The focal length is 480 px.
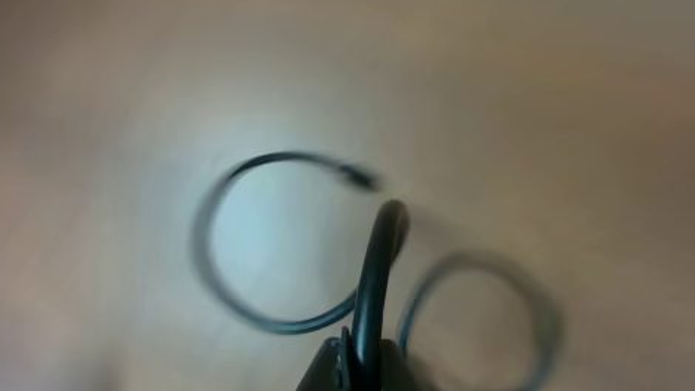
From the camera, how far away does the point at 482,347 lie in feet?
0.93

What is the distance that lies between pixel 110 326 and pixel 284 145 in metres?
0.18

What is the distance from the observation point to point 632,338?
26.7 cm

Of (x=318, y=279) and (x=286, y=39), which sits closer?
(x=318, y=279)

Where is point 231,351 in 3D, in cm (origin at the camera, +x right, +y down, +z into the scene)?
(-7.6, 10.3, 32.1)

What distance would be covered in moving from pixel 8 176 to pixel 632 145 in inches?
19.08

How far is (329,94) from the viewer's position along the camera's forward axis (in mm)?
361

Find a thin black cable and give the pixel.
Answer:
(374, 276)

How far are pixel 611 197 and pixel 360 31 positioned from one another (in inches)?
8.50

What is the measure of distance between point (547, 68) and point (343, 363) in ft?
1.00

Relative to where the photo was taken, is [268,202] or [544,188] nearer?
[544,188]

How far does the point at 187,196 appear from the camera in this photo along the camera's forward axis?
1.198ft

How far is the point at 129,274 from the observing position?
1.172 ft

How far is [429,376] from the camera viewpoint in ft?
0.94

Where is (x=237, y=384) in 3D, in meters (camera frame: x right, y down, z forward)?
(-0.071, 0.122, 0.314)

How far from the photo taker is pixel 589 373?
26.7cm

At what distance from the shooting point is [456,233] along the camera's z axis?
308mm

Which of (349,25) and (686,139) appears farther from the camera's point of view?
(349,25)
